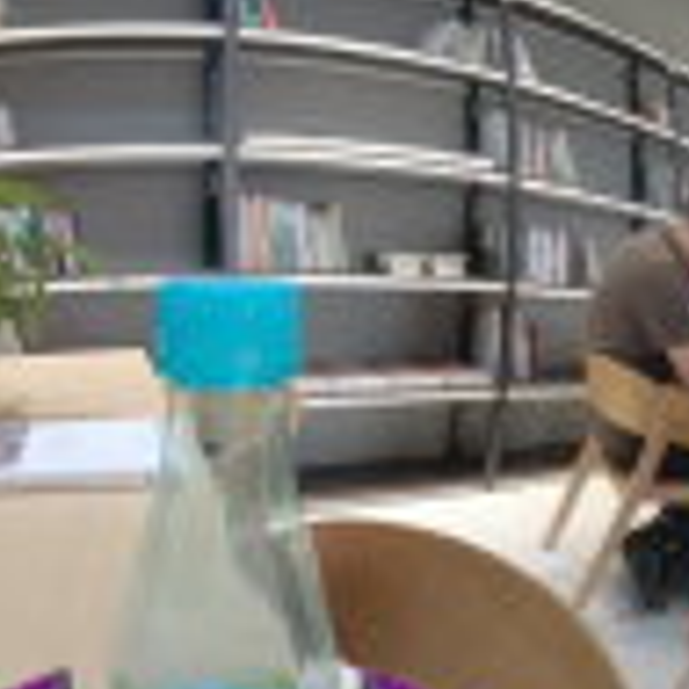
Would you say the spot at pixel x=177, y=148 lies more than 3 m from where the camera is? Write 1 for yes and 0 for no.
0
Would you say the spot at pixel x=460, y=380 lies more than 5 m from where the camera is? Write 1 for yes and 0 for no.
0
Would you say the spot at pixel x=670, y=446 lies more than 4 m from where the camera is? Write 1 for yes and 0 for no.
0
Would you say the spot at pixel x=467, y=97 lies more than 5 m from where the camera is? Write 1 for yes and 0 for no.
0
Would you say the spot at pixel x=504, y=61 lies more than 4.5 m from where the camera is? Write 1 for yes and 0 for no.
0
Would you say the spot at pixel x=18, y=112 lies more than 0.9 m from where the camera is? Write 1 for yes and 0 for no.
1
